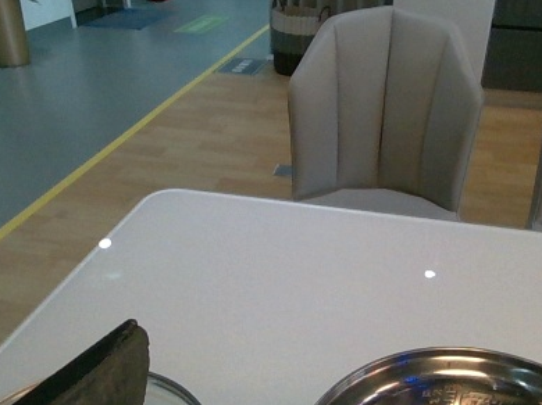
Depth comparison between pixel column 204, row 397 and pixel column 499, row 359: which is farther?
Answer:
Pixel column 204, row 397
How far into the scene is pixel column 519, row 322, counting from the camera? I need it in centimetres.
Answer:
60.7 centimetres
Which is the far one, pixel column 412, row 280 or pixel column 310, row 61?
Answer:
Pixel column 310, row 61
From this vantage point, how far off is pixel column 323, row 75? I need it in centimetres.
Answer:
137.0 centimetres
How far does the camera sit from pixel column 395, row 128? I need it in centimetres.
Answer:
141.5 centimetres
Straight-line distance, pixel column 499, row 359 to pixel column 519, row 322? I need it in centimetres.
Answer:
28.1 centimetres
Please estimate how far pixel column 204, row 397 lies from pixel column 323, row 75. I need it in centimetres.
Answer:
99.4 centimetres
